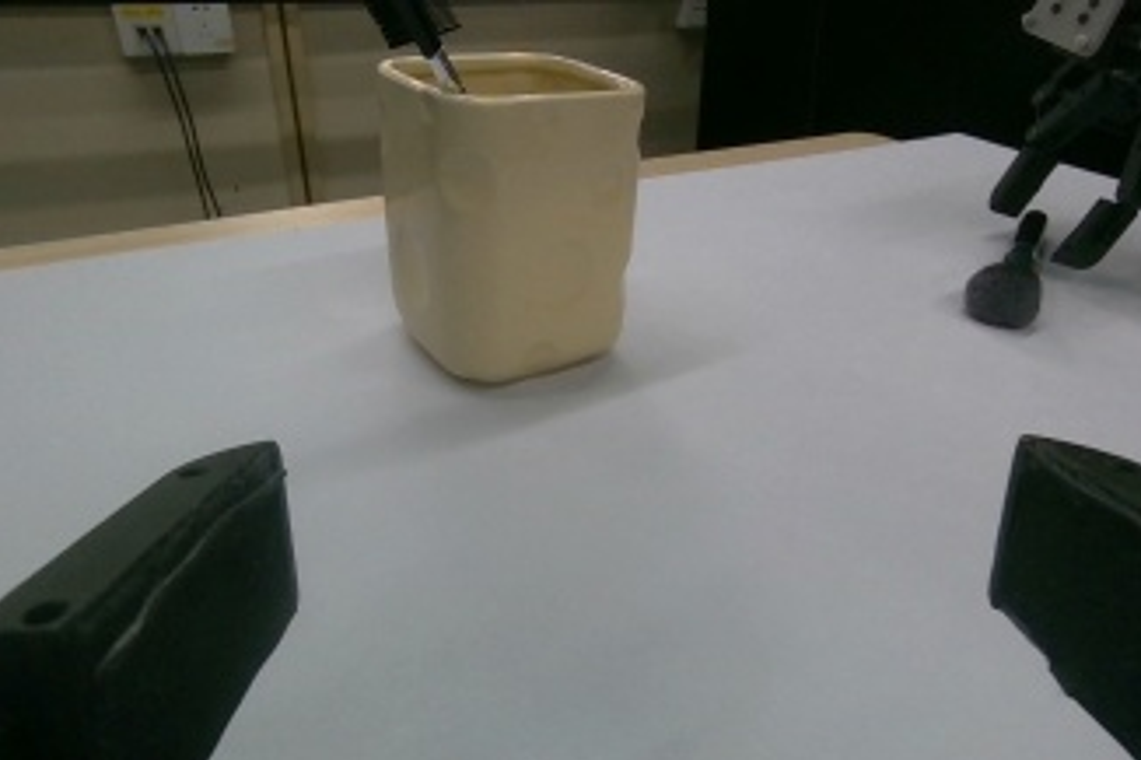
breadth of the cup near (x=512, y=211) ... 9.4 centimeters
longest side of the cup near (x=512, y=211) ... 13.5 centimeters
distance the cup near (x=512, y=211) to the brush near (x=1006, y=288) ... 25.2 centimeters
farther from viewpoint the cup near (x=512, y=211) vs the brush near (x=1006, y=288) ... the brush
